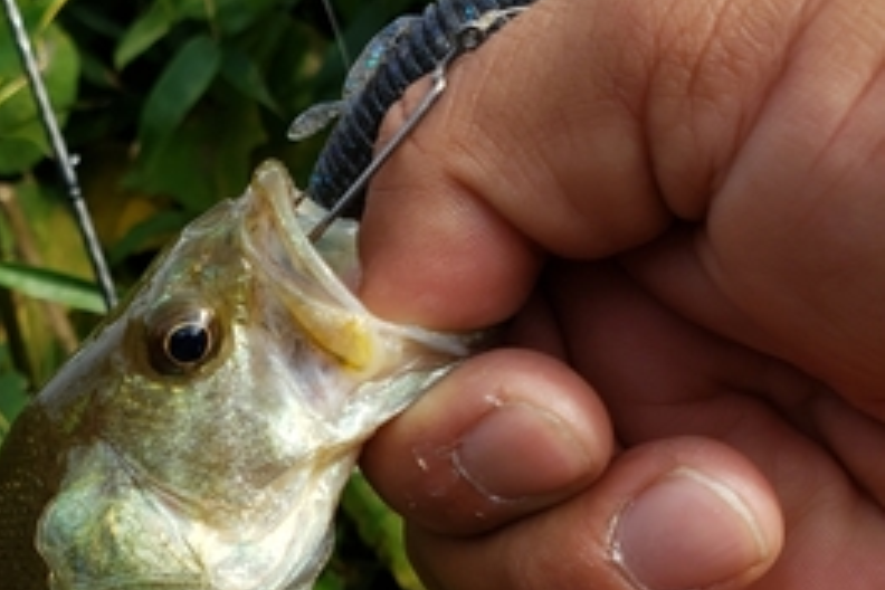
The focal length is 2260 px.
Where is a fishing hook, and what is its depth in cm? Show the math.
Location: (387, 152)
Edges: (313, 243), (501, 18)
Size in pixels = √((501 - 313)² + (243 - 18)²) = 293 px
Real size ≈ 2.9 cm
Depth = focal length · real size / size in pixels = 2260 · 2.9 / 293 = 22.4 cm
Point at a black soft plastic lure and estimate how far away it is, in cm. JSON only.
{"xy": [457, 25], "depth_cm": 22.4}
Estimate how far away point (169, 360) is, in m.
0.229
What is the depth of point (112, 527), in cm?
23.3
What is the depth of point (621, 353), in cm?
24.6
